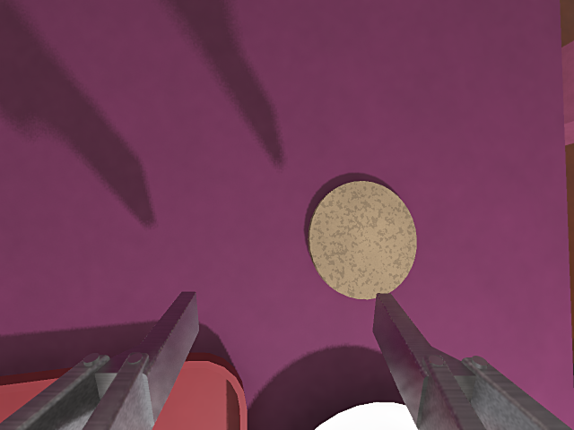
What is the depth value of the coaster located at (362, 239)? In cm, please.
Answer:
approx. 21.0 cm
distance the surface at (230, 168) and the surface at (1, 329)
In cm, please.
Answer:
approx. 16.1 cm
What distance separates the surface at (164, 131) from the camera? In cm, please.
Answer:
approx. 18.8 cm
how far is it the surface at (186, 103) to the coaster located at (362, 239)
In cm, please.
Answer:
approx. 16.0 cm
Which sits further from the lens, the surface at (15, 147) or the surface at (307, 16)?
Answer:
the surface at (307, 16)
how far behind the surface at (1, 329), depth-wise, is the surface at (345, 80)? In cm, please.
Answer:
approx. 6.7 cm
Tell me the distance from the viewpoint to the surface at (230, 168). In cm, please.
Answer:
approx. 19.6 cm
